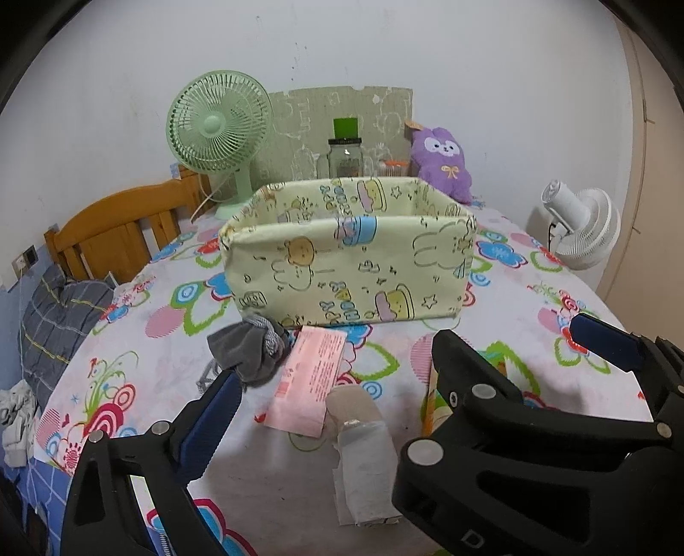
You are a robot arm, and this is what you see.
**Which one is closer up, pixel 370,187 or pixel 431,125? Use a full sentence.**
Comparing pixel 370,187 and pixel 431,125, the smaller distance from the camera belongs to pixel 370,187.

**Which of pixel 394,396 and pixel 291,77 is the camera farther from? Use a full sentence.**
Measured from the camera, the farther of pixel 394,396 and pixel 291,77 is pixel 291,77.

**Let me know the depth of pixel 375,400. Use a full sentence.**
The estimated depth of pixel 375,400 from the camera is 0.170 metres.

